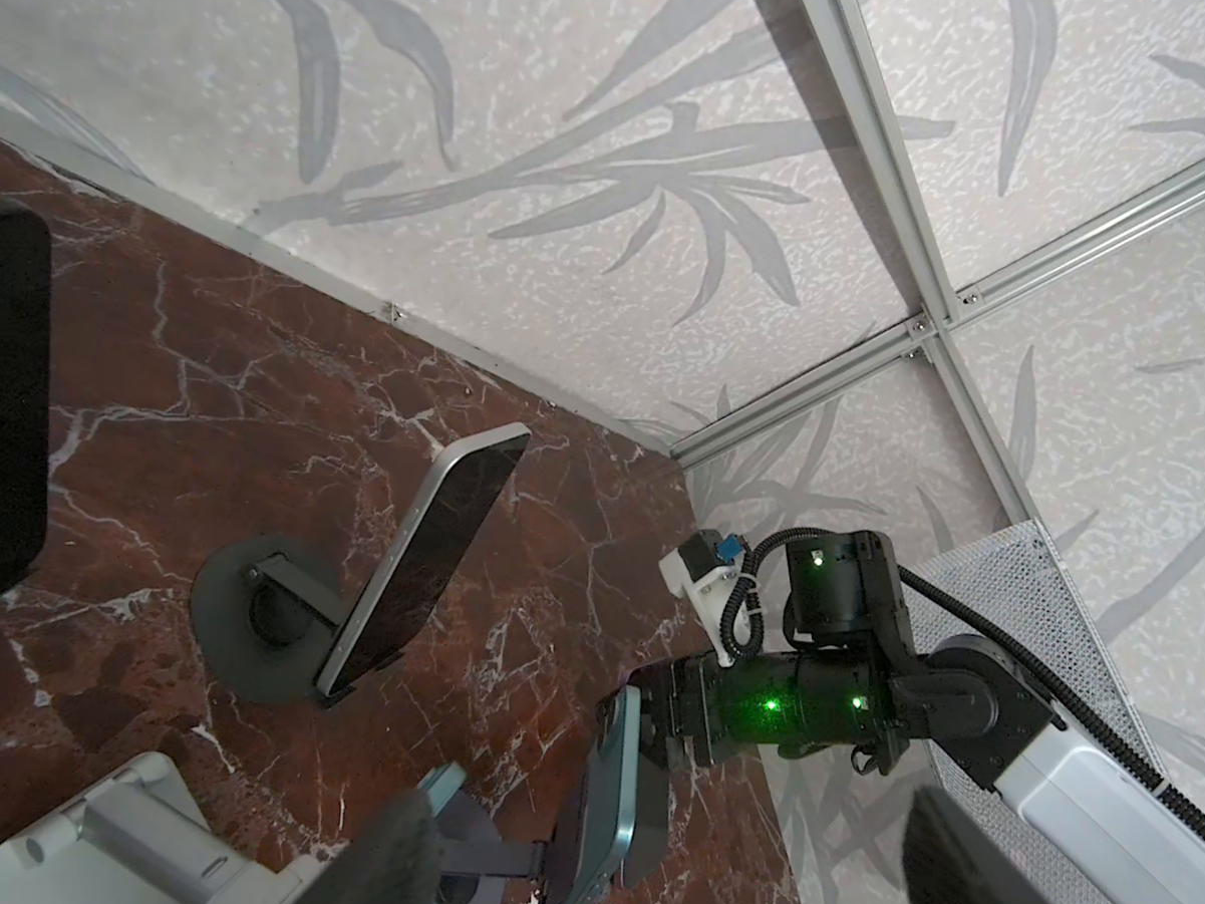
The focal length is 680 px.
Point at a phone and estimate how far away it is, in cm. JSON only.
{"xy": [477, 462], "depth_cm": 30.4}
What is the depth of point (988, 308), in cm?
81.1
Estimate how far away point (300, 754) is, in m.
0.346
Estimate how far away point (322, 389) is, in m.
0.451
